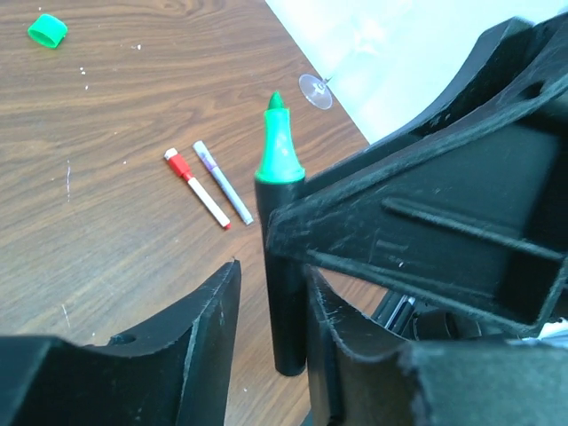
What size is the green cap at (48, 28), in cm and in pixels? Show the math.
Actual size ≈ 3.3 cm
Edges: (38, 42), (57, 18)
Size in pixels = sqrt((57 - 38)^2 + (42 - 18)^2) = 31 px
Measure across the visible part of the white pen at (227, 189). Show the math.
Actual size ≈ 12.1 cm
Edges: (196, 142), (250, 223)
Size in pixels = sqrt((250 - 196)^2 + (223 - 142)^2) = 97 px
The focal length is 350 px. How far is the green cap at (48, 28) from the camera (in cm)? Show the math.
Distance = focal length * actual size / size in pixels = 350 * 3.3 / 31 = 37.3 cm
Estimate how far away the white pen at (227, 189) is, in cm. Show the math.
Distance = focal length * actual size / size in pixels = 350 * 12.1 / 97 = 43.7 cm
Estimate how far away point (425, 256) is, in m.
0.108
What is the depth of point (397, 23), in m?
0.638
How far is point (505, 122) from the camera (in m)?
0.093
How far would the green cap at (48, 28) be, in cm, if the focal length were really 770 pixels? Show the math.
Distance = focal length * actual size / size in pixels = 770 * 3.3 / 31 = 82.0 cm
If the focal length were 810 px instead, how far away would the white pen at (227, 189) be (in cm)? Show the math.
Distance = focal length * actual size / size in pixels = 810 * 12.1 / 97 = 101.0 cm
